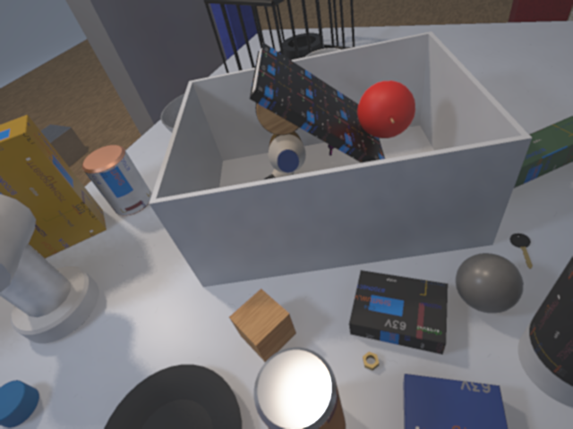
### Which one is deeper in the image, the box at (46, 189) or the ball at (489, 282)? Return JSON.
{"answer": "box"}

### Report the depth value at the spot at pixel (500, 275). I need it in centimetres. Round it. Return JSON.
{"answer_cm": 37}

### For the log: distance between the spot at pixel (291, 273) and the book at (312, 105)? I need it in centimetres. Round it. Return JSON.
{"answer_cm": 23}

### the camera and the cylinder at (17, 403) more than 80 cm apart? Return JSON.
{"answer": false}

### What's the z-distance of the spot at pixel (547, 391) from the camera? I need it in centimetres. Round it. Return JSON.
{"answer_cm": 34}

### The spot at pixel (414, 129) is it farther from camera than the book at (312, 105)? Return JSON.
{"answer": true}

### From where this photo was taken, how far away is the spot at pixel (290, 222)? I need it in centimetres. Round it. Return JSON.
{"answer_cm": 42}

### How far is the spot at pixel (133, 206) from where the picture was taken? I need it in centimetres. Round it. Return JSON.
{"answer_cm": 64}

